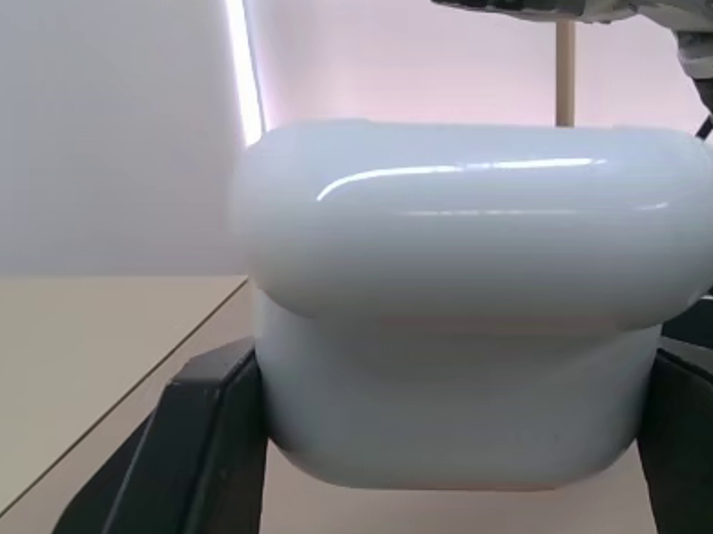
- distance camera pixel <400, 414>
Report lengths in centimetres.
- 8.8 cm
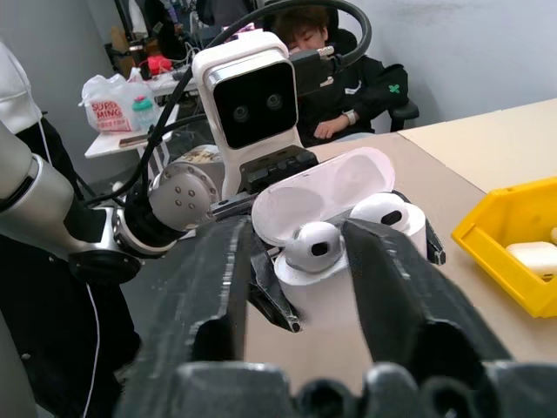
- distance camera pixel <364, 165>
Report lengths in centimetres.
- 13.5 cm
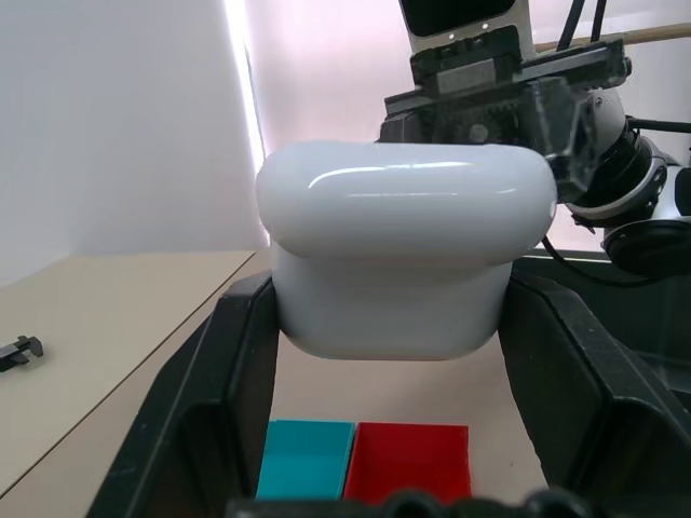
- distance camera pixel <634, 208>
Report lengths in centimetres.
- 27.8 cm
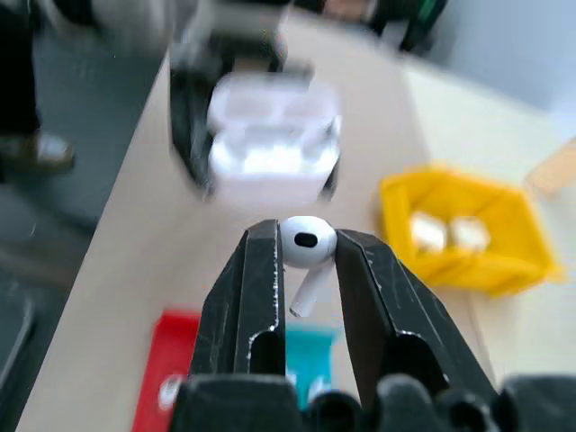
- distance camera pixel <251, 123>
Report lengths in centimetres.
- 14.2 cm
